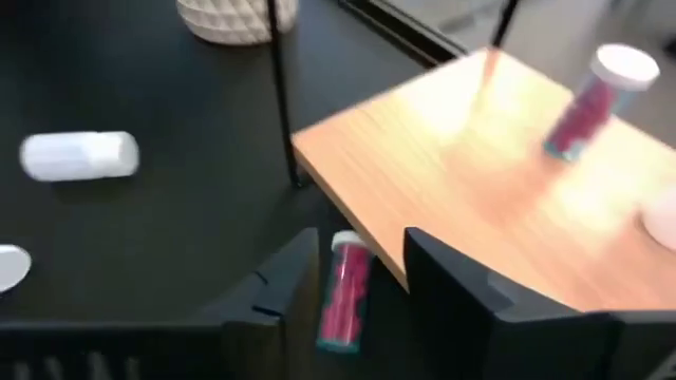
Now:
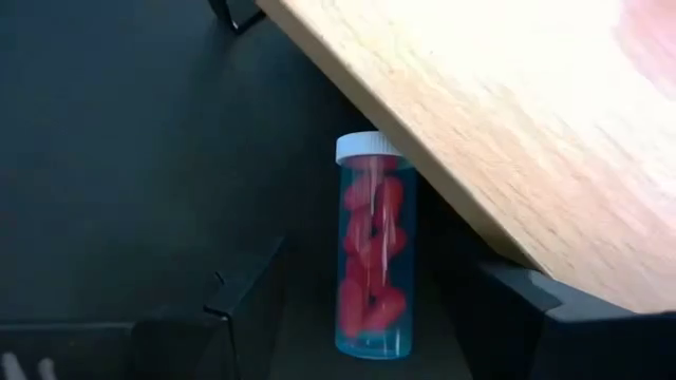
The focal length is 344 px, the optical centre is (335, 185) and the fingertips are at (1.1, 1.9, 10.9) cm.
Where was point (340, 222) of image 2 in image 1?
[329, 281]
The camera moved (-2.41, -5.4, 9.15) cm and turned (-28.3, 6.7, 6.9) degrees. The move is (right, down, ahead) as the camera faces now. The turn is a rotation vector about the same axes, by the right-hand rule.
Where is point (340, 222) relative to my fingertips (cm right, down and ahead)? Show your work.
Match in image 1: (329, 281)
Lens distortion: small
Without the rotation = (329, 281) rotated by (28.3, -6.7, -6.9) degrees = (289, 110)
Disparity in y = 110 - 222 = -112 px
Pixels from centre = 110 - 185 = -75 px
Depth = (focal length * move down - pixels from centre * move ahead) / disparity = (344 * (-5.4) - (-75) * 9.15) / (-112) = (-1857.6 - (-686.25)) / (-112) = -1171.35 / (-112) = 10.5 cm
Right of the camera = (x - centre x) * depth / focal length = (340 - 335) * 10.5 / 344 = 0.2 cm
Down from the camera = (y - centre y) * depth / focal length = (222 - 185) * 10.5 / 344 = 1.1 cm
From the fingertips = (right, down, depth) - fingertips = (0.2, 1.1, 10.5) - (1.1, 1.9, 10.9) = (-0.9, -0.8, -0.4) cm
Is that point where the fingertips would close? yes
